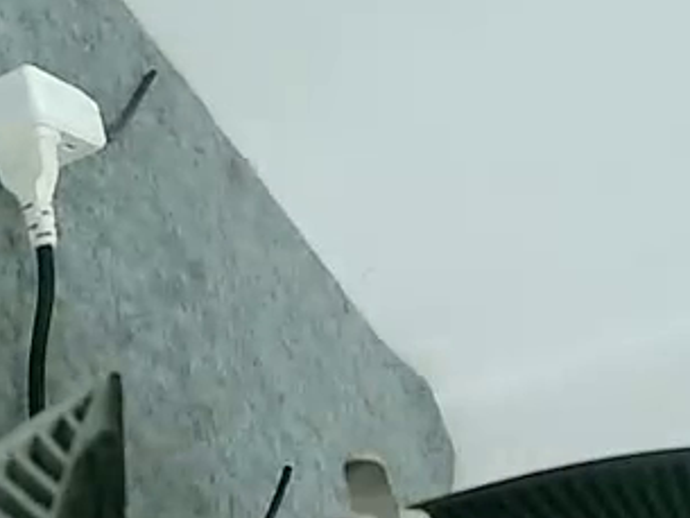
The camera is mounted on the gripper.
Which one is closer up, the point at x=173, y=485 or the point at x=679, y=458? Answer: The point at x=679, y=458.
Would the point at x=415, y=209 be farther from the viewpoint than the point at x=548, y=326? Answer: Nope.
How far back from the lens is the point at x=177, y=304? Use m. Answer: 0.442 m.
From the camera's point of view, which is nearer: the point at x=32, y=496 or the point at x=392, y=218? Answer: The point at x=32, y=496.
